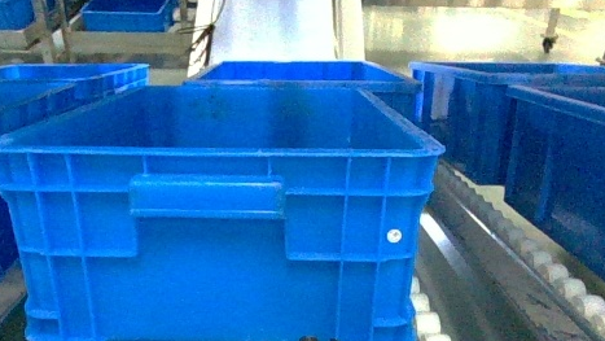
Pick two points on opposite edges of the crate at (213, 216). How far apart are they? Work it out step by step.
Real size ≈ 29.0 cm
Opposite edges: (12, 213), (417, 221)
Size in pixels = √((417 − 12)² + (221 − 213)²) = 405 px
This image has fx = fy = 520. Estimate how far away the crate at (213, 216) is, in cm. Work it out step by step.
Distance from the camera = focal length × real size ÷ size in pixels = 520 × 29.0 ÷ 405 = 37.2 cm
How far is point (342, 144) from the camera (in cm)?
78.3
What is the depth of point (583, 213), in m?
0.583
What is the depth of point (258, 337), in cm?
41.1
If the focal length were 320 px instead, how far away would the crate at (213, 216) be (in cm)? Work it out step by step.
Distance from the camera = focal length × real size ÷ size in pixels = 320 × 29.0 ÷ 405 = 22.9 cm
